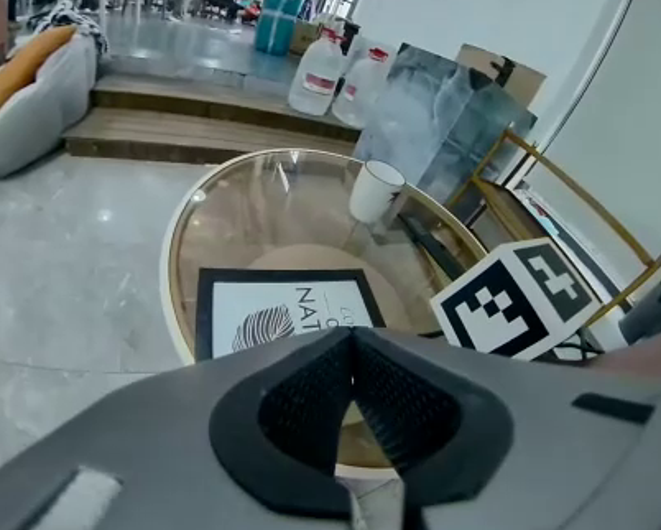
is pixel column 369, row 2 closer than 380 centimetres to the camera
Yes.
Could you work out the distance between pixel column 464, row 165 and pixel column 313, row 50, in centimeters?
110.1 centimetres.
depth from camera for pixel column 181, row 140
Answer in centimeters.
93.9 centimetres.
Compute the depth of pixel column 347, row 137 in camera coordinates. Answer in centimeters.
150.3 centimetres.
Need the camera-distance difference: pixel column 313, row 50 minus pixel column 127, row 241. Answer in centimeters.
39.3 centimetres.
Where along the depth axis is pixel column 464, row 165, counting from the camera, in centimeters?
83.8 centimetres.
Work out how far pixel column 503, row 33 is from the camera's viewpoint. Answer in centimeters.
74.6 centimetres.
